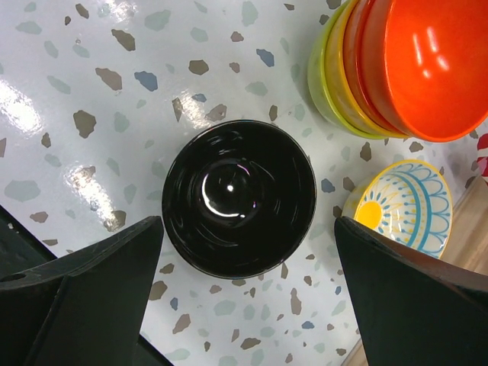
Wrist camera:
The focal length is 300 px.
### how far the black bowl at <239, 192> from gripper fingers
105 mm

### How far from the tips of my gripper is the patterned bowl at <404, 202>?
233 mm

